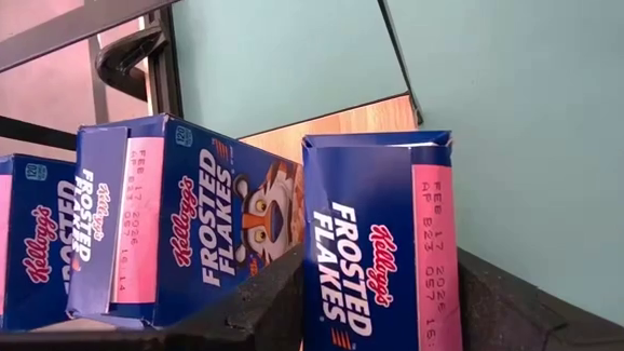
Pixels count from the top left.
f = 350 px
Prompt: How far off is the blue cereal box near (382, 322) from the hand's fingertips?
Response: ~1.2 inches

